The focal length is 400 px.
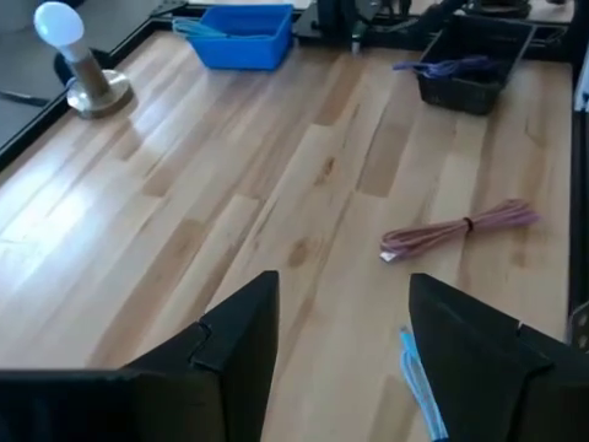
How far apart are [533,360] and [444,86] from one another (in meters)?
0.498

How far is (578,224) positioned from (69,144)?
2.207 ft

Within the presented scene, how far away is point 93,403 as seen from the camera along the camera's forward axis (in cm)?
3.6

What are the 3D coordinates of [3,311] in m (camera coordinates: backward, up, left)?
(-0.434, -0.098, 0.315)

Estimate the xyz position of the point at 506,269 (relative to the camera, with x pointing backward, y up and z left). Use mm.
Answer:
(-377, -47, -205)

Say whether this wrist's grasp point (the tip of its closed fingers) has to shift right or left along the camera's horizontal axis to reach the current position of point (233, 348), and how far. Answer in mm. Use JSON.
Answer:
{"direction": "left", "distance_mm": 23}

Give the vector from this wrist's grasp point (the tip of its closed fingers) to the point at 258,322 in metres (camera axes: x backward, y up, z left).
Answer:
(0.031, 0.000, 0.020)

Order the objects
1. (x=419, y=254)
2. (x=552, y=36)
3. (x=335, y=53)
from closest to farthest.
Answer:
(x=419, y=254) → (x=552, y=36) → (x=335, y=53)

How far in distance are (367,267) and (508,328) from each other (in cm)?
33.5

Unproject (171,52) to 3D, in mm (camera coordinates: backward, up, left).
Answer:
(-736, 310, 226)

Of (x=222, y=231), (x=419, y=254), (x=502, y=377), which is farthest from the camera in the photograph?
(x=222, y=231)

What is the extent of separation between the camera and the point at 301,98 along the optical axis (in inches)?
23.31

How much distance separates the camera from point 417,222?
16.77 inches

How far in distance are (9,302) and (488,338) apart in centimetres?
51.3

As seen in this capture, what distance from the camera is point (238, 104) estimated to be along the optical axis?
60.4 centimetres

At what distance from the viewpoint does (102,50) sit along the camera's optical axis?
0.727 metres

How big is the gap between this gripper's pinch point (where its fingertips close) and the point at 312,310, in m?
0.281

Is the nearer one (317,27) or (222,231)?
(222,231)

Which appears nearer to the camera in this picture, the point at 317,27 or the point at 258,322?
the point at 258,322

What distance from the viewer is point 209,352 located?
0.063 m

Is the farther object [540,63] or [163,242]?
[540,63]

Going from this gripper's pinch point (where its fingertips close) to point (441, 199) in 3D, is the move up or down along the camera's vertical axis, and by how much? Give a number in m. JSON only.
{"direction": "up", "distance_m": 0.044}

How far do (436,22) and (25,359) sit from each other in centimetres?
66.9

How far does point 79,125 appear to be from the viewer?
0.630m

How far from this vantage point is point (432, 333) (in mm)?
86

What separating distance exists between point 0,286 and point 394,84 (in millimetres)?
567

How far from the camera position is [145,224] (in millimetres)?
483
